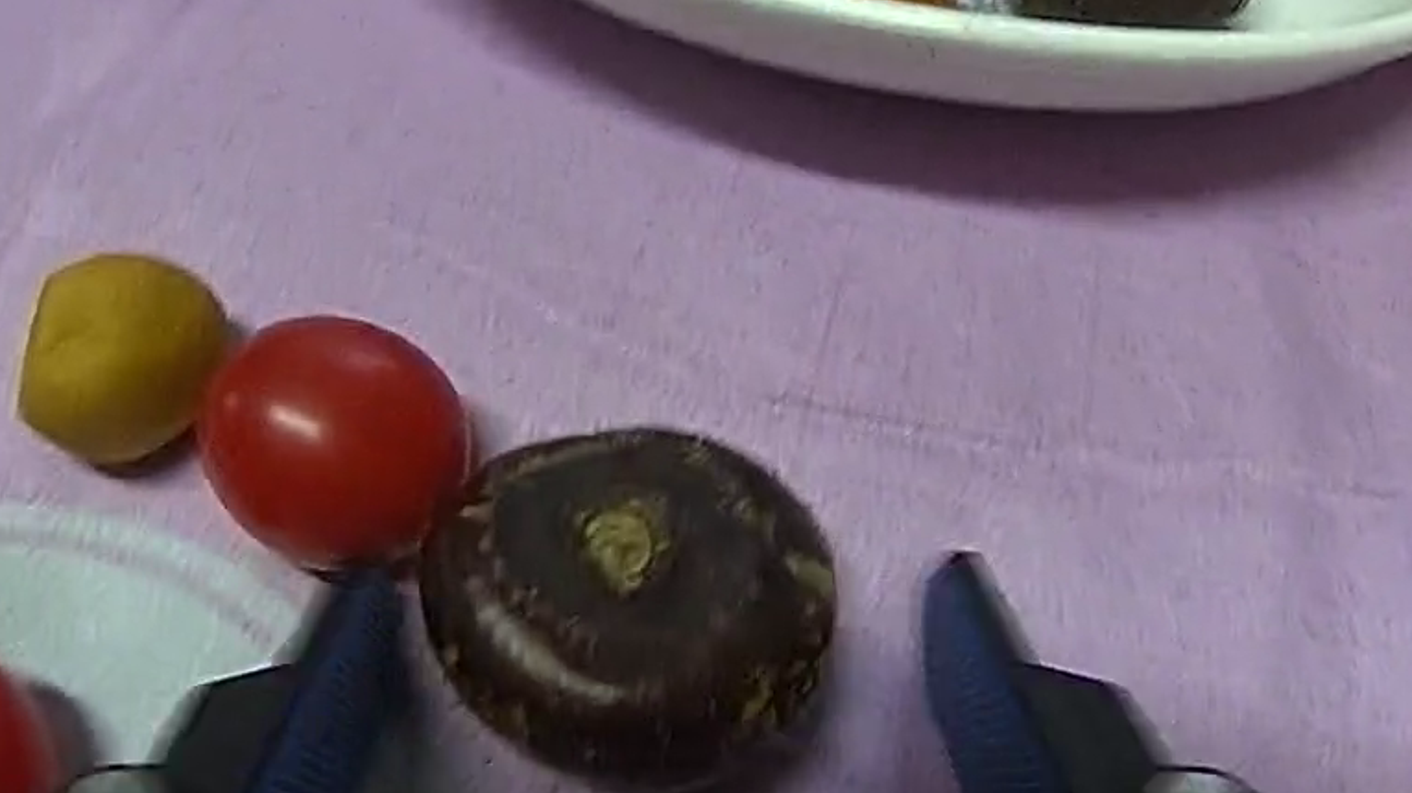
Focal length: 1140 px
**From the wrist camera view, can you tell which is longer in reality, the red tomato @ (333, 436) or the dark brown wrinkled passion fruit @ (630, 602)?**
dark brown wrinkled passion fruit

**Compared with the dark brown wrinkled passion fruit @ (630, 602), which side is the red tomato @ (333, 436) on in the image, left or right?**
left

**From the dark brown wrinkled passion fruit @ (630, 602), is the red tomato @ (333, 436) down or up in the frame?**
up

